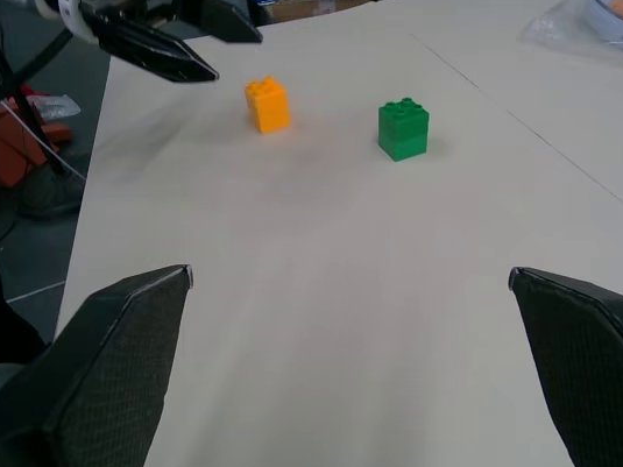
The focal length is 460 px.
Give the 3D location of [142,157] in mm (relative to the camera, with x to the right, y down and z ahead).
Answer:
(-157, -71, 434)

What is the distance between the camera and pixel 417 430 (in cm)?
21.1

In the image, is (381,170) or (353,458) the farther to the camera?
(381,170)

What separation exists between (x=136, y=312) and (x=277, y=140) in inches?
14.62

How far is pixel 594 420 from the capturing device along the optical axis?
70 millimetres

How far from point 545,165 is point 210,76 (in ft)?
0.876

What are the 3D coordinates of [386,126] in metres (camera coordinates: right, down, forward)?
(0.062, -0.089, 0.381)

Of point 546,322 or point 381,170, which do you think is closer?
point 546,322

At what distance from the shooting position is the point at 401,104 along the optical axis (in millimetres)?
376

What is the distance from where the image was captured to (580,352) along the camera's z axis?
74mm

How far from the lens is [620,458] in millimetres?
64

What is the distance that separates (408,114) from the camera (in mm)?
368

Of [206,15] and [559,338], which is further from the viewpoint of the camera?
[206,15]

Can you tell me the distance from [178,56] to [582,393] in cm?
29.3

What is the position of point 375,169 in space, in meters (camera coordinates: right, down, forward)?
(0.053, -0.053, 0.384)

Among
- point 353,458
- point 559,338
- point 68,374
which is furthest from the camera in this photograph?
point 353,458

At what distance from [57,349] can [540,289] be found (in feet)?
0.276

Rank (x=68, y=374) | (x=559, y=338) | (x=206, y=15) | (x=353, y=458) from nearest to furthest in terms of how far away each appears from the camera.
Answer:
(x=68, y=374) → (x=559, y=338) → (x=353, y=458) → (x=206, y=15)

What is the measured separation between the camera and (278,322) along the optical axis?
271mm

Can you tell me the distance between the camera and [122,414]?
6.7cm

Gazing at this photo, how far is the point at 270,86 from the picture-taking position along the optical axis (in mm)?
417

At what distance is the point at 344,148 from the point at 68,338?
0.365m
